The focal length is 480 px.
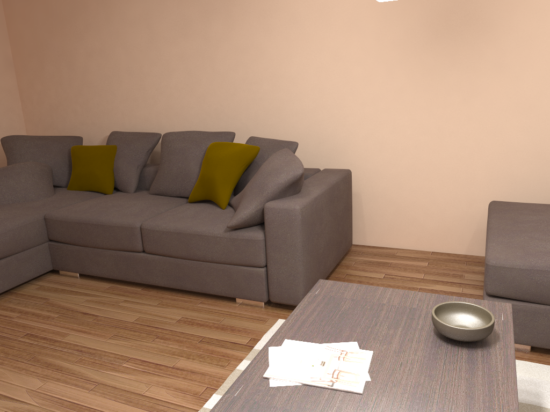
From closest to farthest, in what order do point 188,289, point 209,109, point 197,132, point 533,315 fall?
point 533,315, point 188,289, point 197,132, point 209,109

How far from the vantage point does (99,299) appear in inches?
141

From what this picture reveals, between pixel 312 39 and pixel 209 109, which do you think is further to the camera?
pixel 209 109

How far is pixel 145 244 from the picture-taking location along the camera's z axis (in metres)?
3.57

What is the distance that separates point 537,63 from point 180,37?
312cm

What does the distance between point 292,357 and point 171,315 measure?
1759 mm

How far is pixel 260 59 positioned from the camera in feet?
14.3

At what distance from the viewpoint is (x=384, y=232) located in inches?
169

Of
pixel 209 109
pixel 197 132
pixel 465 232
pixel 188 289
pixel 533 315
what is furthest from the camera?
pixel 209 109

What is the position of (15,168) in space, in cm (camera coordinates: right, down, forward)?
(-238, -35, 437)

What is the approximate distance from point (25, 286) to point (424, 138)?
350 cm

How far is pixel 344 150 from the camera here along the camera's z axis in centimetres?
426

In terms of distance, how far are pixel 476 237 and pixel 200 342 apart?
2.47 meters

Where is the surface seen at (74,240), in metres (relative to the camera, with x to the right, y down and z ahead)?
(-1.62, 0.28, 3.85)

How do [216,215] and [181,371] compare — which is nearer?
[181,371]

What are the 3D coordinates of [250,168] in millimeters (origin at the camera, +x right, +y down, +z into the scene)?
(-199, -303, 3872)

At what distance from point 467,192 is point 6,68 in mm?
5204

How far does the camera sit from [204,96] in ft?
15.4

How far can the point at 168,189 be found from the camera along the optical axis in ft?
13.9

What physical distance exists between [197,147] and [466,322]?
2878 mm

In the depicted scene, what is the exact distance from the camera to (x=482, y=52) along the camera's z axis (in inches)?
142

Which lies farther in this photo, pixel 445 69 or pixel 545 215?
pixel 445 69

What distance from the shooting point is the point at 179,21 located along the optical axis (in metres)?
4.59
